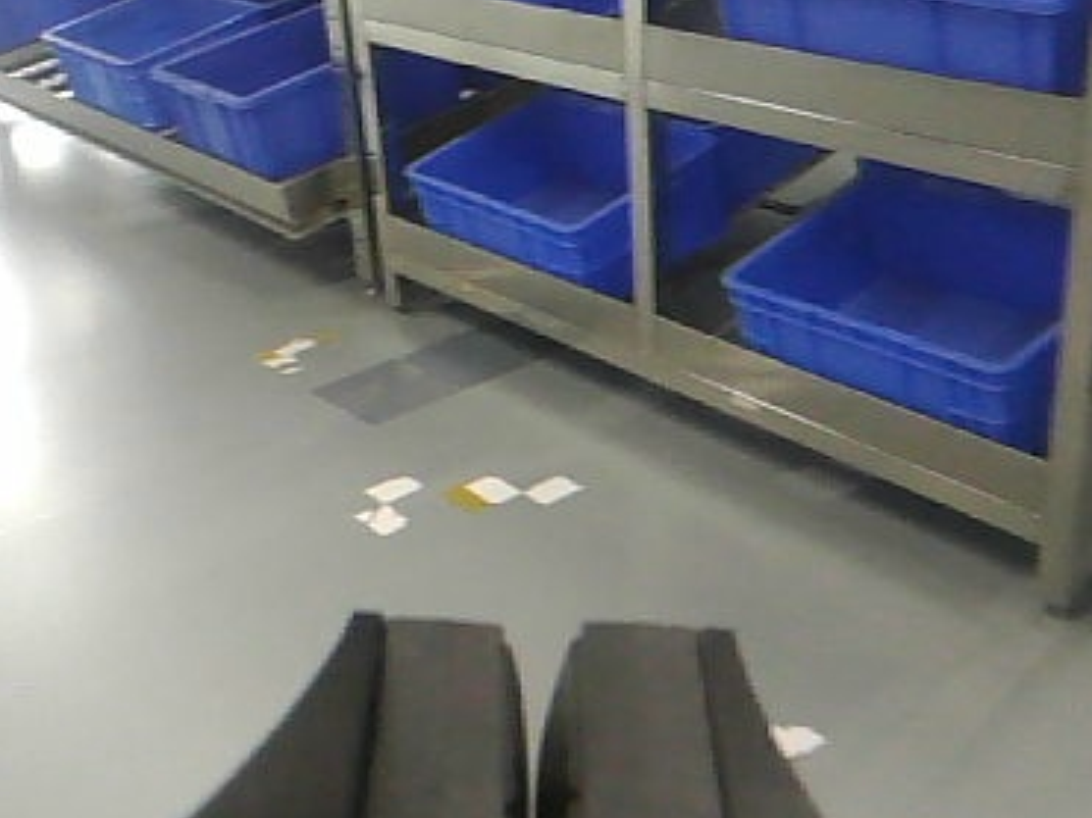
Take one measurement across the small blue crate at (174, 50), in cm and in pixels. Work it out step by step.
Physical size ≈ 40.6 cm
Edge pixels: (73, 93), (261, 15)
Size in pixels = √((261 − 73)² + (93 − 15)²) = 204 px
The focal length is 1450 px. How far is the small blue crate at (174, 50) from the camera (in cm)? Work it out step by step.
Depth = focal length × physical size / size in pixels = 1450 × 40.6 / 204 = 288.6 cm
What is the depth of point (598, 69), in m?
2.012
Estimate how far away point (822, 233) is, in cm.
203.7
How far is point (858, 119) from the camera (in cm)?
171.1
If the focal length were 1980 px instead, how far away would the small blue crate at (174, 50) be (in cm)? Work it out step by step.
Depth = focal length × physical size / size in pixels = 1980 × 40.6 / 204 = 394.1 cm
